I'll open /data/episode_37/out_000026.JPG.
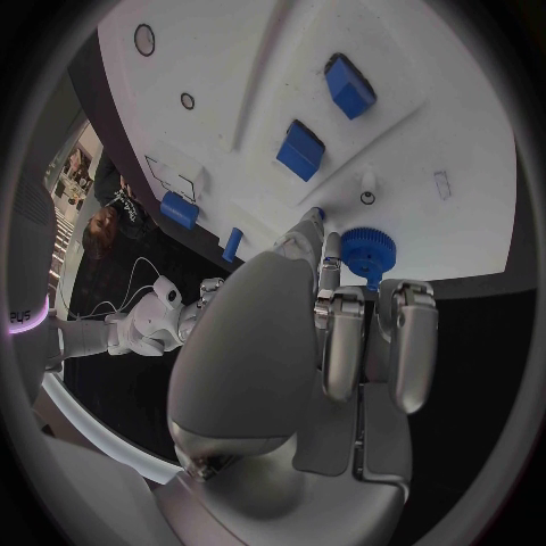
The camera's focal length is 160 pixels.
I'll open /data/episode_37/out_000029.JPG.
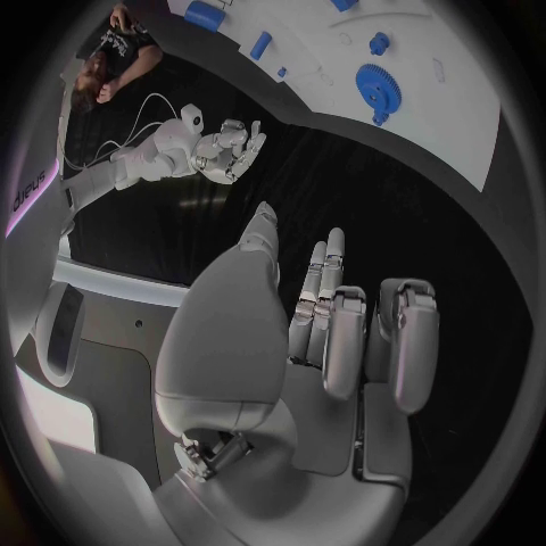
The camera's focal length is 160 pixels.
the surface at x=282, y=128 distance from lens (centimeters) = 111
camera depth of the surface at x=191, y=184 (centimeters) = 108
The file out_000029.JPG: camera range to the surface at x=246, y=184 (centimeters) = 132
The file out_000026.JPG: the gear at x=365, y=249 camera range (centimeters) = 13
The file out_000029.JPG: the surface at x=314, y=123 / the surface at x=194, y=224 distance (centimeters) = 125
